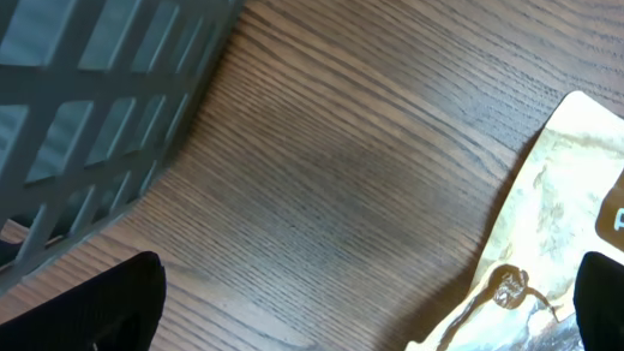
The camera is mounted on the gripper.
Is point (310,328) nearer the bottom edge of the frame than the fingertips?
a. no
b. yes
b
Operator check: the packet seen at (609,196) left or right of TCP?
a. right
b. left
a
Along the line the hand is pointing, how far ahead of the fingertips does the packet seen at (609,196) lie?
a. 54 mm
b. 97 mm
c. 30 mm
b
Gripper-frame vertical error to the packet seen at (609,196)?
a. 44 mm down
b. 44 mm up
a
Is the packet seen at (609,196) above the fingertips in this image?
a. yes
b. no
a
